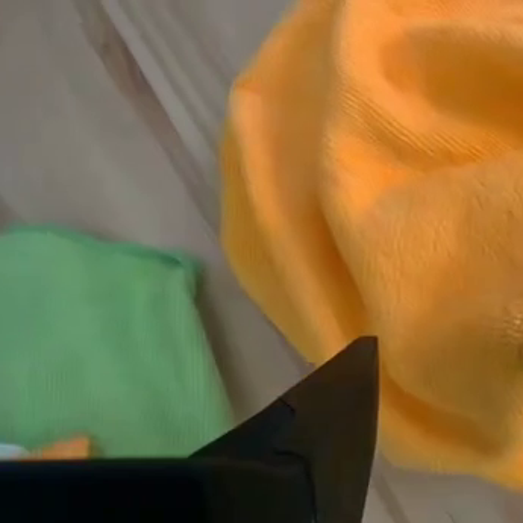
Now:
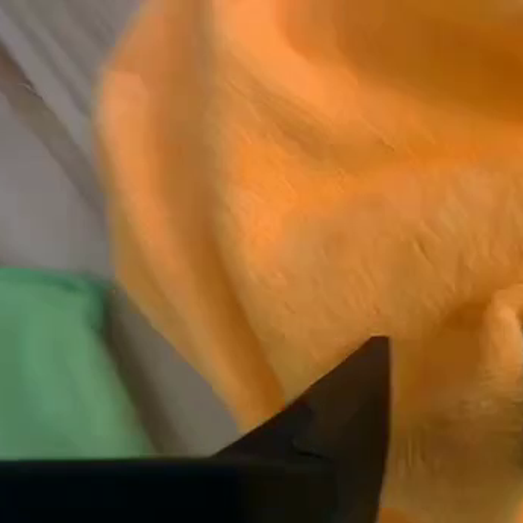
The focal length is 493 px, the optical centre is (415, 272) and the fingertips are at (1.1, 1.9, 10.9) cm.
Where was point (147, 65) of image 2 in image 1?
[267, 89]
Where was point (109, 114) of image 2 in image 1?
[238, 124]
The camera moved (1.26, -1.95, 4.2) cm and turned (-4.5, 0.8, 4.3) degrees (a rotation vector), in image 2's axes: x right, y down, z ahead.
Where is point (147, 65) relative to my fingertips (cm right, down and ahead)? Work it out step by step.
Same point in image 1: (267, 89)
Lens distortion: small
Corrected for the turn = (267, 89) rotated by (4.5, -0.8, -4.3) degrees = (239, 55)
Shift in x = 239 - 147 = 92 px
Pixels from centre = 239 - 415 = -176 px
Depth = (focal length * move right - pixels from centre * move ahead) / shift = (493 * 1.26 - (-176) * 4.2) / 92 = (621.18 - (-739.2)) / 92 = 1360.38 / 92 = 14.8 cm
Right of the camera = (x - centre x) * depth / focal length = (147 - 415) * 14.8 / 493 = -8.0 cm
Down from the camera = (y - centre y) * depth / focal length = (65 - 272) * 14.8 / 493 = -6.2 cm
Offset = (right, down, depth) - fingertips = (-8.0, -6.2, 14.8) - (1.1, 1.9, 10.9) = (-9.1, -8.1, 3.9) cm
Would closing now pinch that exact spot? no
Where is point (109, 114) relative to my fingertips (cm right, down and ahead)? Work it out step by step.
Same point in image 1: (238, 124)
Lens distortion: small
Corrected for the turn = (238, 124) rotated by (4.5, -0.8, -4.3) degrees = (213, 94)
Shift in x = 213 - 109 = 104 px
Pixels from centre = 213 - 415 = -202 px
Depth = (focal length * move right - pixels from centre * move ahead) / shift = (493 * 1.26 - (-202) * 4.2) / 104 = (621.18 - (-848.4)) / 104 = 1469.58 / 104 = 14.1 cm
Right of the camera ~ -8.9 cm
Down from the camera ~ -4.6 cm
Offset = (right, down, depth) - fingertips = (-8.9, -4.6, 14.1) - (1.1, 1.9, 10.9) = (-10.0, -6.5, 3.2) cm
Would closing now pinch that exact spot? no
